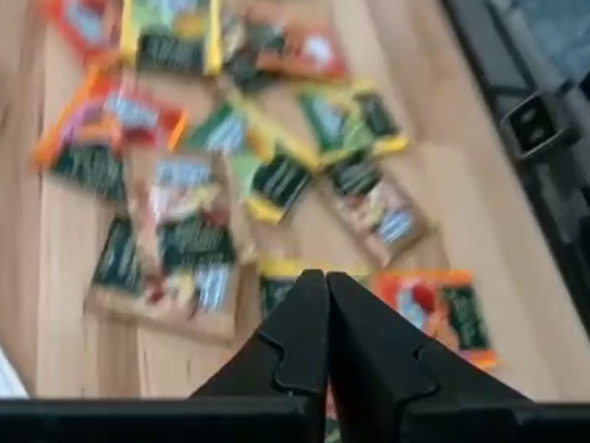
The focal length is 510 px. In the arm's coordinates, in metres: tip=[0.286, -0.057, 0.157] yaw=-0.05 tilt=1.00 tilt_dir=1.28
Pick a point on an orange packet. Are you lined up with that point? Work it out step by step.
Orange packet: at (431, 295)
Going straight down, the gripper lands at: (187, 438)
Offset right in the image ≈ 0.145 m
Offset up in the image ≈ 0.094 m
Image right, in the arm's axes = (cos(yaw), sin(yaw)) = (cos(-0.05), sin(-0.05)) = (0.999, -0.050)
Image up, in the arm's axes = (-sin(yaw), cos(yaw)) = (0.050, 0.999)
Move = offset right × image right + offset up × image up = 0.145 × (0.999, -0.050) + 0.094 × (0.050, 0.999) = (0.150, 0.087) m
Goal = tip + move = (0.286, -0.057) + (0.150, 0.087) = (0.436, 0.030) m
Distance to move = √(0.150² + 0.087²) = 0.173 m
Lined up (within 0.02 m)? 0.173 ≥ 0.02, so no
